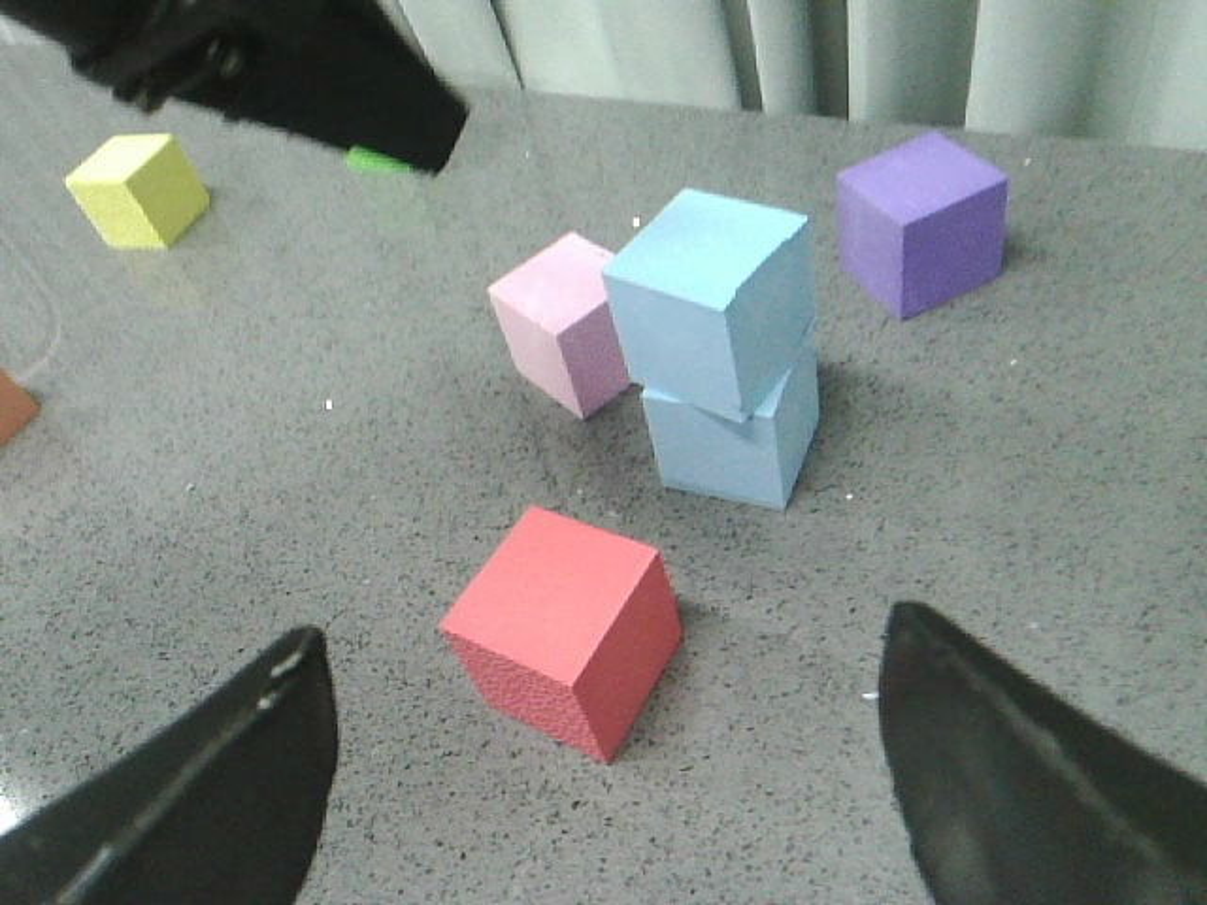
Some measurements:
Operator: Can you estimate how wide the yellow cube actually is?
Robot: Approximately 89 millimeters.
